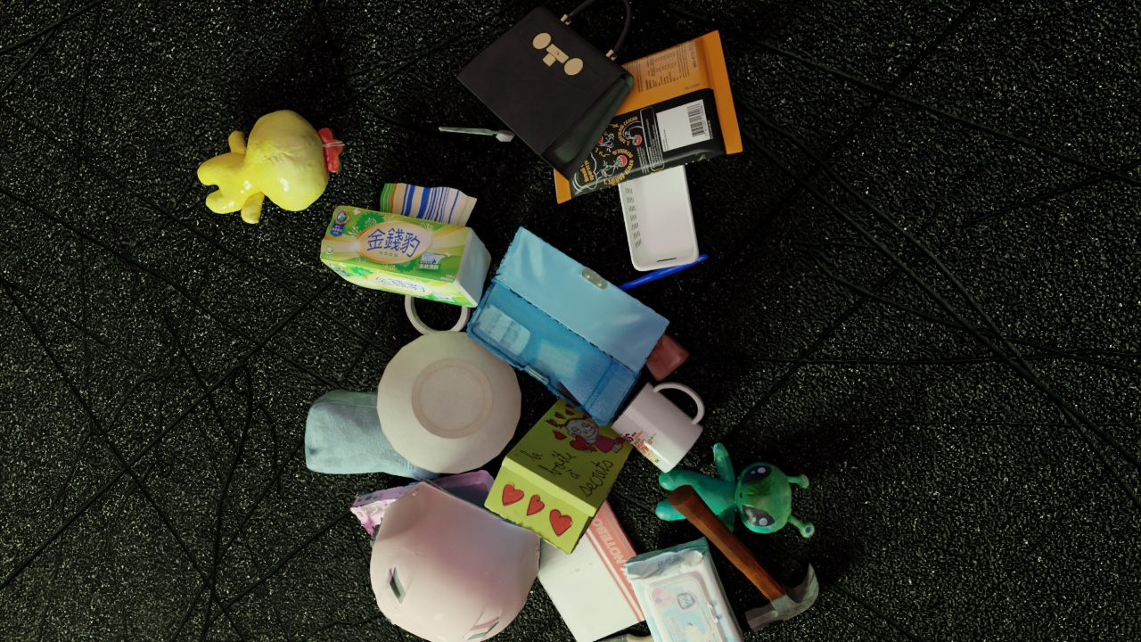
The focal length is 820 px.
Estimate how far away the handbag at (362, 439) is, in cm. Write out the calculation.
Endpoints: (307, 466), (439, 475)
Physical size ≈ 18.1 cm
Size in the image = √((439 - 307)² + (475 - 466)²) = 132 px
Distance = focal length × physical size / size in the image = 820 × 18.1 / 132 = 112.4 cm
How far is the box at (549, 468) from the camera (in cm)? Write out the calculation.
Endpoints: (588, 417), (524, 527)
Physical size ≈ 15.6 cm
Size in the image = √((588 - 524)² + (527 - 417)²) = 127 px
Distance = focal length × physical size / size in the image = 820 × 15.6 / 127 = 100.7 cm
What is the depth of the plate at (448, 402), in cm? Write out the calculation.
Endpoints: (376, 402), (521, 402)
Physical size ≈ 18.9 cm
Size in the image = 521 - 376 = 145 px
Distance = focal length × physical size / size in the image = 820 × 18.9 / 145 = 106.9 cm
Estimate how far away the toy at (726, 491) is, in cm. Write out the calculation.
Endpoints: (655, 508), (814, 530)
Physical size ≈ 20.2 cm
Size in the image = √((814 - 655)² + (530 - 508)²) = 161 px
Distance = focal length × physical size / size in the image = 820 × 20.2 / 161 = 102.9 cm
